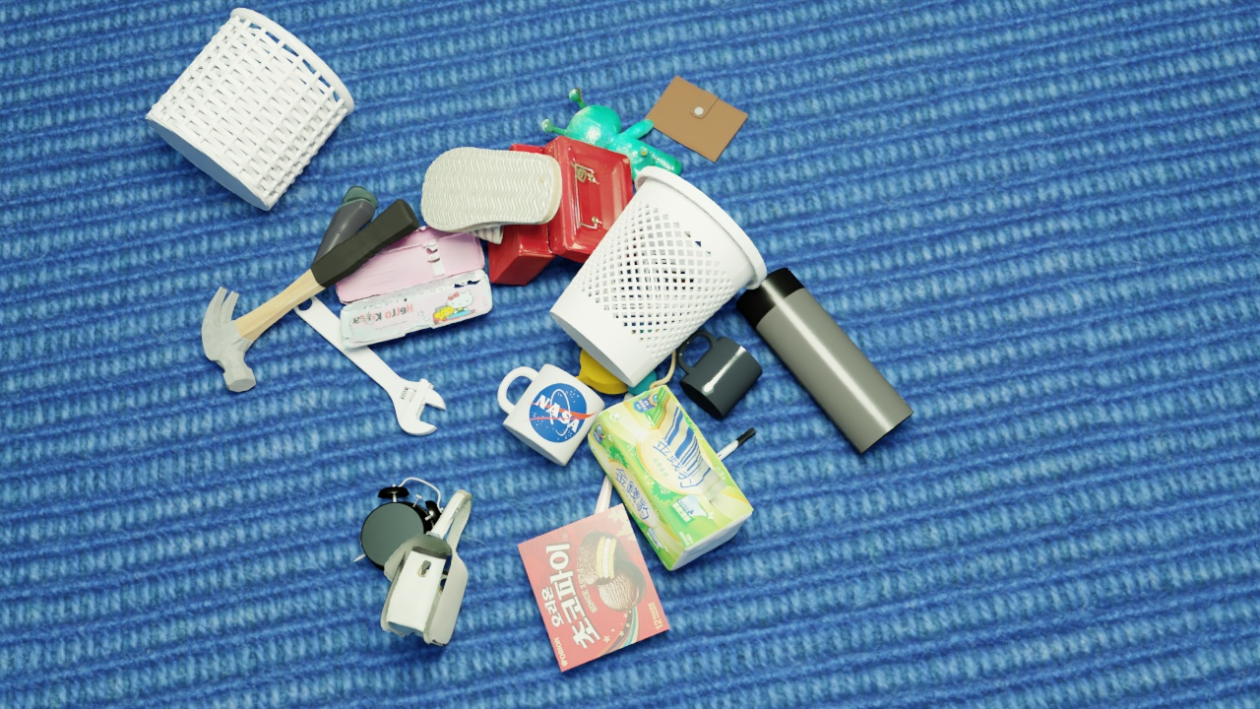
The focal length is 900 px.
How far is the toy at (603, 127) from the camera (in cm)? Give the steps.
Edges: (541, 122), (682, 170)
Physical size ≈ 20.2 cm
Size in pixels = √((682 − 541)² + (170 − 122)²) = 149 px
Depth = focal length × physical size / size in pixels = 900 × 20.2 / 149 = 122.0 cm
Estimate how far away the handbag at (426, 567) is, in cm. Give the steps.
Edges: (456, 491), (443, 645)
Physical size ≈ 17.8 cm
Size in pixels = √((456 − 443)² + (645 − 491)²) = 155 px
Depth = focal length × physical size / size in pixels = 900 × 17.8 / 155 = 103.4 cm
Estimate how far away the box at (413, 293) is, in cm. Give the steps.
Edges: (336, 294), (484, 256)
Physical size ≈ 20.1 cm
Size in pixels = √((484 − 336)² + (294 − 256)²) = 153 px
Depth = focal length × physical size / size in pixels = 900 × 20.1 / 153 = 118.2 cm
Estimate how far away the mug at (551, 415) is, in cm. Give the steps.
Edges: (503, 378), (586, 435)
Physical size ≈ 12.3 cm
Size in pixels = √((586 − 503)² + (435 − 378)²) = 101 px
Depth = focal length × physical size / size in pixels = 900 × 12.3 / 101 = 109.6 cm
